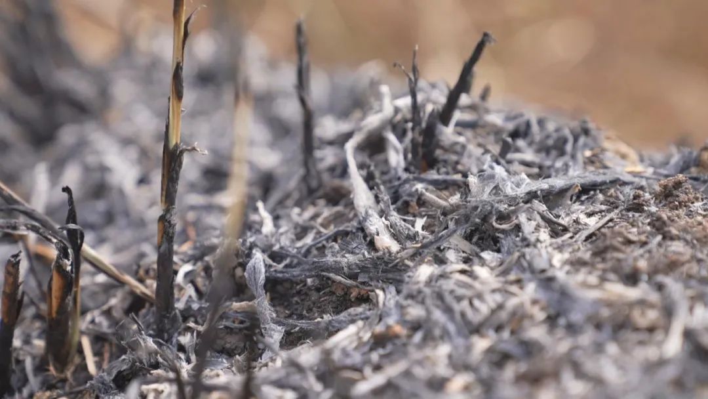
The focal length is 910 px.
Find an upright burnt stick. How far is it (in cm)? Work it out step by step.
Location: (307, 107)
Edges: (299, 20), (312, 189)
Size in the image = √((312 - 299)² + (189 - 20)²) = 169 px
Actual size ≈ 6.5 cm
Distance from the camera = focal length · actual size / size in the image = 910 · 6.5 / 169 = 35.0 cm
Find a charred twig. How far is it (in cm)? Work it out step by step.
Location: (77, 269)
Edges: (68, 187), (72, 356)
Size in the image = √((72 - 68)² + (356 - 187)²) = 169 px
Actual size ≈ 5.1 cm
Distance from the camera = focal length · actual size / size in the image = 910 · 5.1 / 169 = 27.5 cm
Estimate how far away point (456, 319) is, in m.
0.23
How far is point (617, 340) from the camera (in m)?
0.22
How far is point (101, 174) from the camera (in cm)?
42.3
